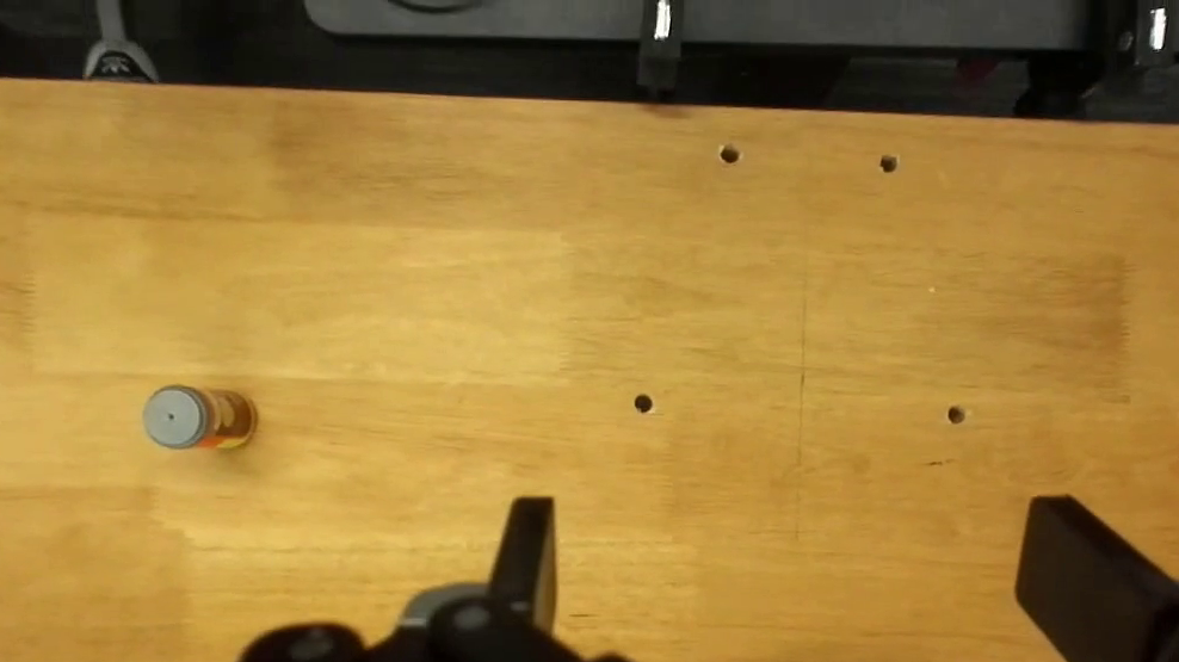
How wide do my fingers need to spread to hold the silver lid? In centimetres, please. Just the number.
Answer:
2.8
